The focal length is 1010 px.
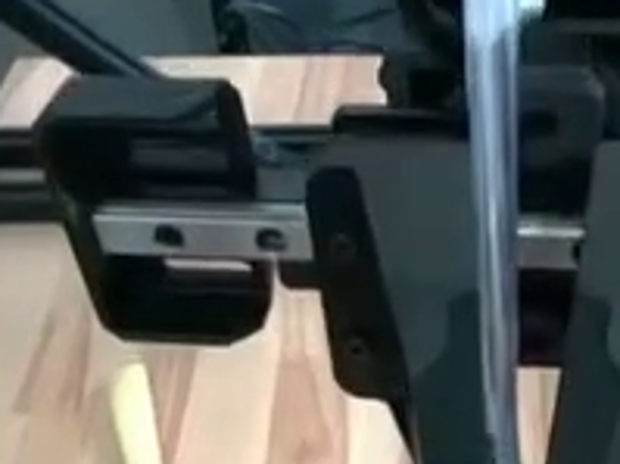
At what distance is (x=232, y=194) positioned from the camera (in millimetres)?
201

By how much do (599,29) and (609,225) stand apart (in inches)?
1.78

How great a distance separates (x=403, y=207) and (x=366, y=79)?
1.972 ft

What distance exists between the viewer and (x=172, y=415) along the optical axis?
1.767ft

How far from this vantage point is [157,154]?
199 mm

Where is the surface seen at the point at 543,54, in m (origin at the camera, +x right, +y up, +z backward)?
(0.043, 0.033, -0.186)

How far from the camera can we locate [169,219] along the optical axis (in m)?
0.198

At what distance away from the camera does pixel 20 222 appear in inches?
26.57

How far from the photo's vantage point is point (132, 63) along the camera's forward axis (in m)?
0.590

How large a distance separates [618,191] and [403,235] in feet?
0.115

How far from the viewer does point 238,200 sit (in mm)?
199

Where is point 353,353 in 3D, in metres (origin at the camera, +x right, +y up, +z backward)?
(0.009, -0.022, -0.187)

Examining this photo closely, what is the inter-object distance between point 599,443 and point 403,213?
0.051m

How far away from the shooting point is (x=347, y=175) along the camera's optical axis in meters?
0.168

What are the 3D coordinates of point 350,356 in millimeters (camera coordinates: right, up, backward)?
(8, -23, -188)

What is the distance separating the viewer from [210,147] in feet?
0.642
